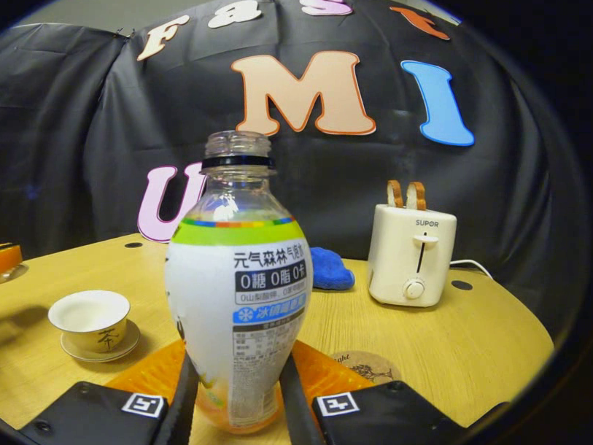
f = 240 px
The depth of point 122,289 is 31.4 cm.
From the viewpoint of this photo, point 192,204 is 72.9 cm away.
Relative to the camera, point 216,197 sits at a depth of 8.6 cm.
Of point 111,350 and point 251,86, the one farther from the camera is point 251,86.
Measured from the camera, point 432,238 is 31.6 cm away.
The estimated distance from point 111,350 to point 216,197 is 21.2 cm.
